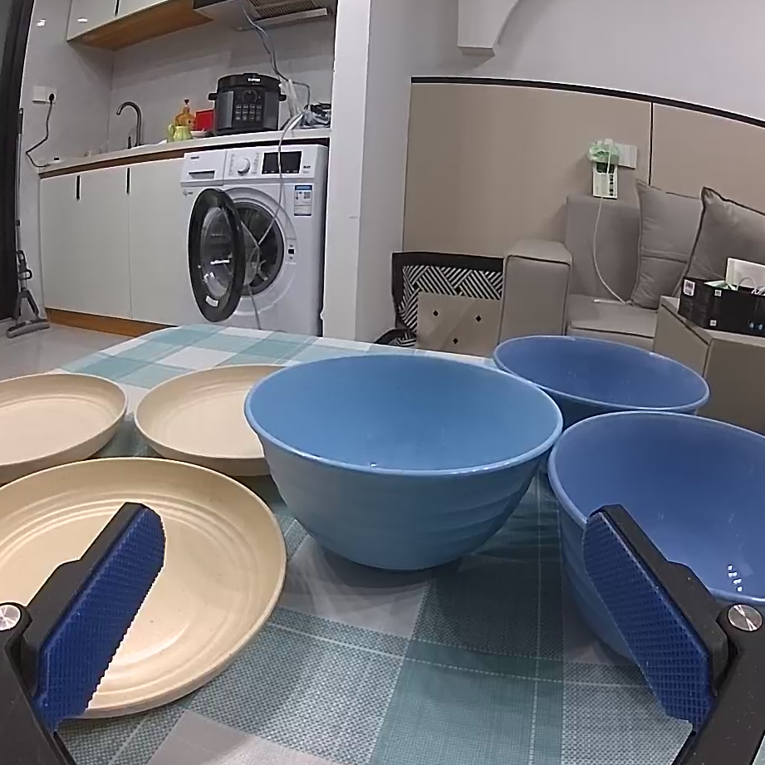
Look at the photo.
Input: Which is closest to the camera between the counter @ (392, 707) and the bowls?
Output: the counter
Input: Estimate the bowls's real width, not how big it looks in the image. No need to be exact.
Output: 12 cm
